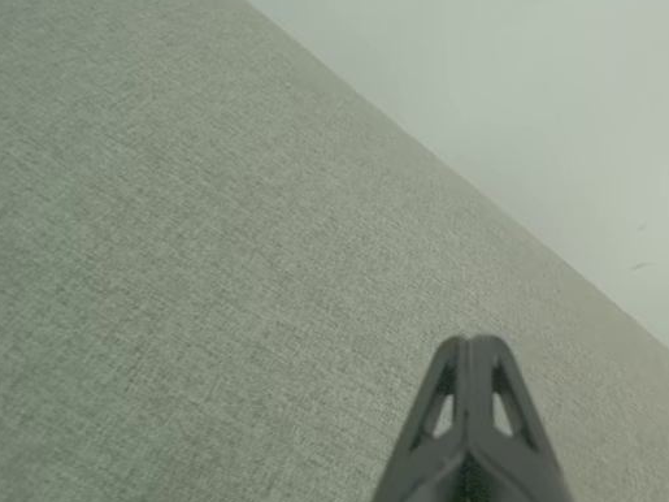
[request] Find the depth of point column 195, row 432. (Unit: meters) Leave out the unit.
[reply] 0.168
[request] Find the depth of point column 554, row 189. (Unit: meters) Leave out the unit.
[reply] 0.605
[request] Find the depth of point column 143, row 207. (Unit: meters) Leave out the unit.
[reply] 0.212
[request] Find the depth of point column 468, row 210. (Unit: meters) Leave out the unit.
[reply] 0.372
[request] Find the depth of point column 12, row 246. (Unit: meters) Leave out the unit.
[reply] 0.179
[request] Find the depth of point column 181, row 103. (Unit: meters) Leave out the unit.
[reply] 0.266
